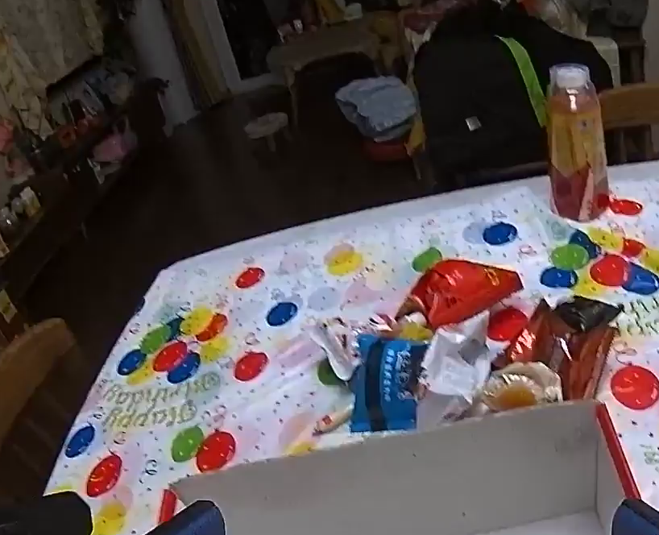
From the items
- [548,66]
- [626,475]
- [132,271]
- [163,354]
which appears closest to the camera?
[626,475]

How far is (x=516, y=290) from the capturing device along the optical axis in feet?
1.836

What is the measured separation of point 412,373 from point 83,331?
2.189 metres

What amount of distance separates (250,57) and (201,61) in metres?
0.438

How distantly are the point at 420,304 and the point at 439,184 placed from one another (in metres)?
1.863

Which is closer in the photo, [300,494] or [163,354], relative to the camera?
[300,494]

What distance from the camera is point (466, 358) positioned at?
0.505m

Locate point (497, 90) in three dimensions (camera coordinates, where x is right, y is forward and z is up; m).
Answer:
(0.564, 1.996, 0.633)

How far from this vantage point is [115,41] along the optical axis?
4361 mm

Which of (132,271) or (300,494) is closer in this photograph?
(300,494)

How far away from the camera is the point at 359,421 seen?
50.8 cm

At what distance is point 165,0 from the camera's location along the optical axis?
15.121 feet

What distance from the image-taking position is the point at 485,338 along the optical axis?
1.662ft

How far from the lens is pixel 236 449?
1.724ft

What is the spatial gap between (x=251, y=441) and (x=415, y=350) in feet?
0.560

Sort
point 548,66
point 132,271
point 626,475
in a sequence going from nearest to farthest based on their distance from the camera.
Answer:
point 626,475 → point 548,66 → point 132,271

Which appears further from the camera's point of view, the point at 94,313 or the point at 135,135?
the point at 135,135

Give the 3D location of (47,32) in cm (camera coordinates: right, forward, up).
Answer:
(-187.6, 345.7, 158.7)

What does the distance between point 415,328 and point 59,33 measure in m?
3.983

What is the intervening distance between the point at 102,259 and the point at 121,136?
53.92 inches

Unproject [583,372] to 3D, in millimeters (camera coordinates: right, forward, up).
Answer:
(202, 447, -81)

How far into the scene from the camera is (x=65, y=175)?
3.237 m

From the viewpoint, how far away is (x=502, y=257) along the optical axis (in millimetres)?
663
